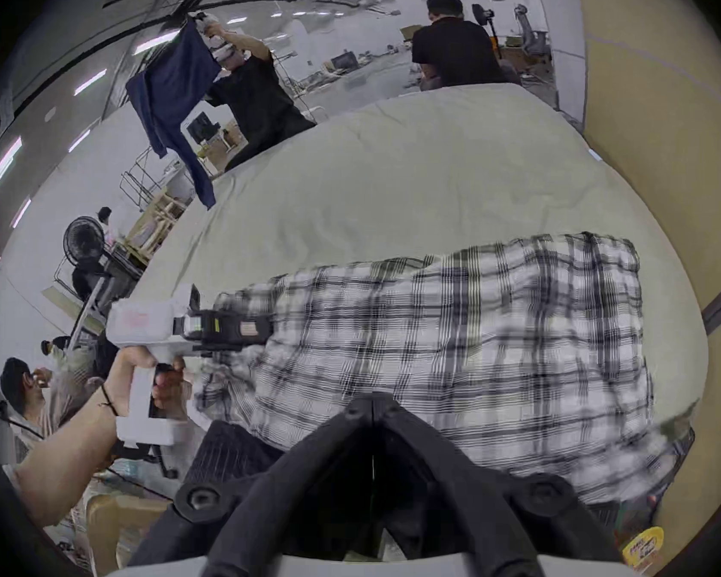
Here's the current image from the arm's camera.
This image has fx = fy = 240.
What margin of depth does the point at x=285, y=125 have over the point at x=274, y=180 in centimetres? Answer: Approximately 45.2 cm.
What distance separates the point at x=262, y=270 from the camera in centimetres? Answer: Depth: 46.3 cm.
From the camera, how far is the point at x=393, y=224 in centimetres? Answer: Roughly 38.1 cm.
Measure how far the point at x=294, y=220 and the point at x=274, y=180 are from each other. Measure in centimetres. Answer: About 36.4 cm.
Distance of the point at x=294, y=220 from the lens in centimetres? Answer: Estimated at 52.5 cm.
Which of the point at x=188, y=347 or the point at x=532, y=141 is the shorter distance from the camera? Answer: The point at x=188, y=347, I think.
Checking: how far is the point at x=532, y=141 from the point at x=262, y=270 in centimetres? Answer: The distance is about 64.9 cm.
